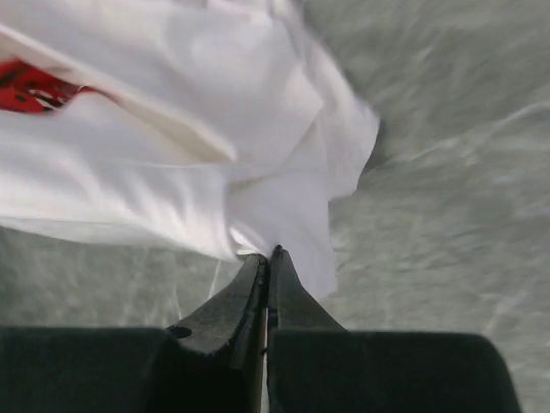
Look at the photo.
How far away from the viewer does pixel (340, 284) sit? The camera is 345mm from pixel (340, 284).
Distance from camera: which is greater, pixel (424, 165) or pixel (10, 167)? It would be pixel (424, 165).
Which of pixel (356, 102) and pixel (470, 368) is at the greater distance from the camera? Pixel (356, 102) sits farther back.
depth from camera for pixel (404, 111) About 294mm.
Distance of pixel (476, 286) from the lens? That's 308mm.
